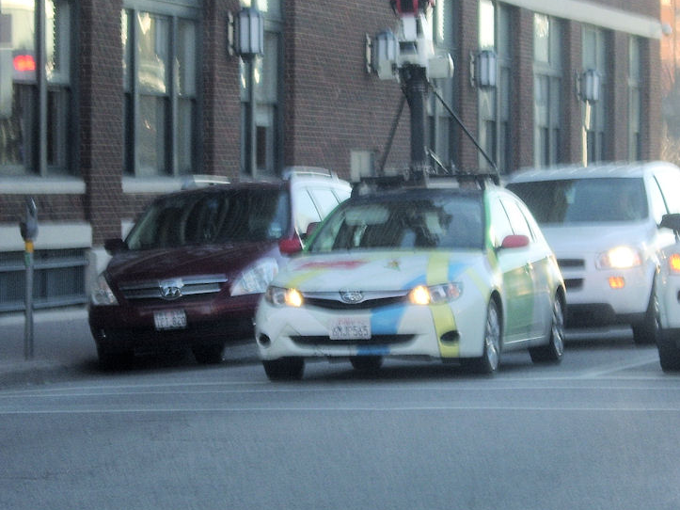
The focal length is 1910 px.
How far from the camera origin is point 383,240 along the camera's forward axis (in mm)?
15632

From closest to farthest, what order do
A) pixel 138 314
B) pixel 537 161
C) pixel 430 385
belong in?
pixel 430 385, pixel 138 314, pixel 537 161

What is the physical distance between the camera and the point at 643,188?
66.8 feet

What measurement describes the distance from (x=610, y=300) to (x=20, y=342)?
5989mm

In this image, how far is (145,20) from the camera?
25836 mm

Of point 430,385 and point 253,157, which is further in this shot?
point 253,157

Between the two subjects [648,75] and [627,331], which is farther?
[648,75]

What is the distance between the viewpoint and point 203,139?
27.1 m

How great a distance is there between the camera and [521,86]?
37912 mm

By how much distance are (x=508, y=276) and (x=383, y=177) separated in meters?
2.58

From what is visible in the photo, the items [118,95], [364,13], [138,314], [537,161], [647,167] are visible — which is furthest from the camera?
[537,161]

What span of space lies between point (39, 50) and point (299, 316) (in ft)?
33.1

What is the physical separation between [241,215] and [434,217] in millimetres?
3117

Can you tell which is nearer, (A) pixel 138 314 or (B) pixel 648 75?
(A) pixel 138 314

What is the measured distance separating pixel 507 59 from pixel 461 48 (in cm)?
279

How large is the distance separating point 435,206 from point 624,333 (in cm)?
674

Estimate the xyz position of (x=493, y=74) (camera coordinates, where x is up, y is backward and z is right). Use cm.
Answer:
(337, -3558, 287)

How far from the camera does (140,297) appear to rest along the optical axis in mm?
17263

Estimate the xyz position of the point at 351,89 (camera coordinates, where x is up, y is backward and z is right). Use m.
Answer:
(2.70, -31.20, 0.18)

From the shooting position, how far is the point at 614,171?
67.8ft

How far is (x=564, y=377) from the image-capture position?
1516 centimetres

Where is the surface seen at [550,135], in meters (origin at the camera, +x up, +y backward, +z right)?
(2.54, -40.33, 4.46)

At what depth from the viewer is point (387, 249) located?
15.3 meters
